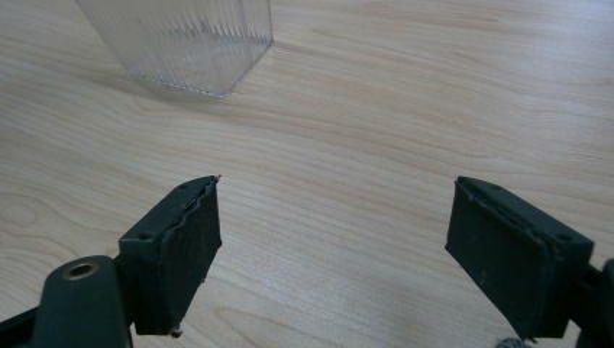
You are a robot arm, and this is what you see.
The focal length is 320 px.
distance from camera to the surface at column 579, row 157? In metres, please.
0.171 metres
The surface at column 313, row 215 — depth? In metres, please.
0.162 metres
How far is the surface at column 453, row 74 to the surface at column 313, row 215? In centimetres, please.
14.7 centimetres
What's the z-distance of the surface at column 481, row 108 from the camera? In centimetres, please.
19.9 centimetres
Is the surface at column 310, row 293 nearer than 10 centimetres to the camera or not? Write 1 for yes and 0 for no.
0
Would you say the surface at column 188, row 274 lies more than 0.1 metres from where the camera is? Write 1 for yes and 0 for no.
0
